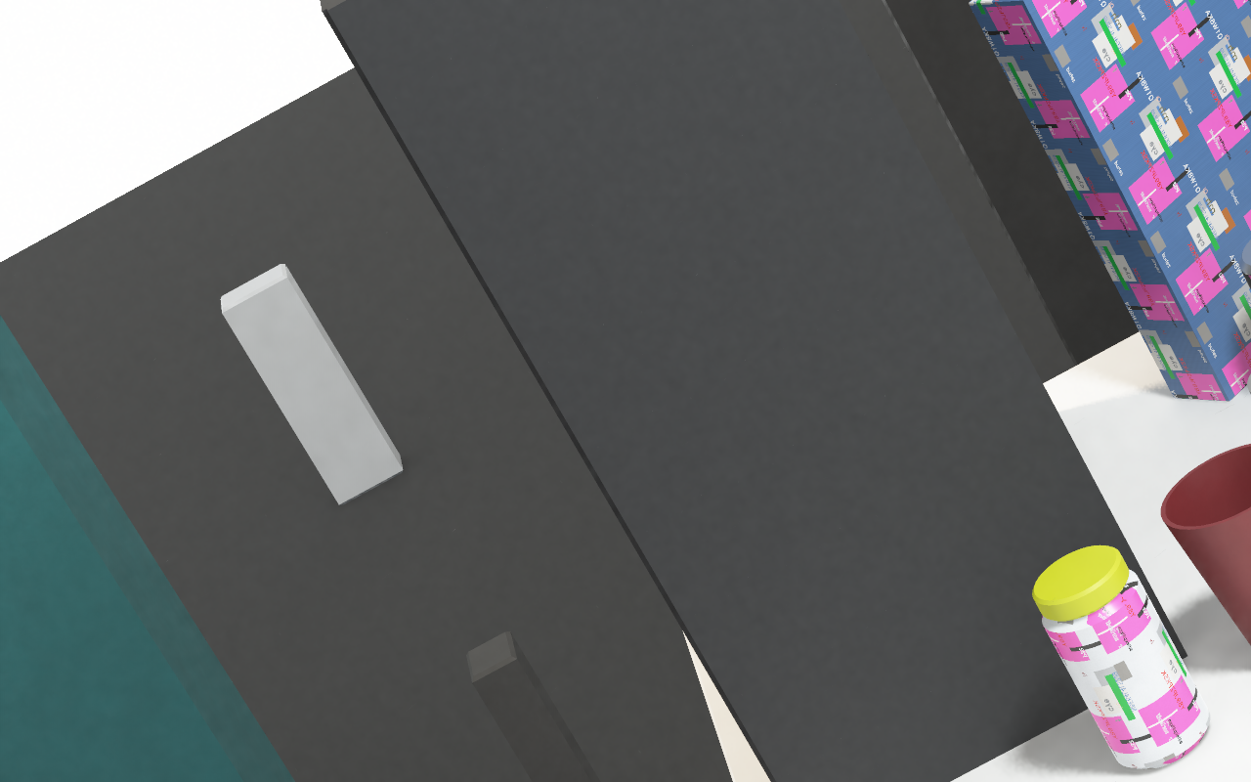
Which of these two is further from the camera: the jar at <1121, 658>, the spot at pixel <1053, 185>?
=> The spot at pixel <1053, 185> is deeper.
What's the camera's distance to the spot at pixel <1120, 735>?
=> Around 257 cm.
For the log: distance between the spot at pixel <1120, 735> and the jar at <1121, 658>?
=> About 5 cm.
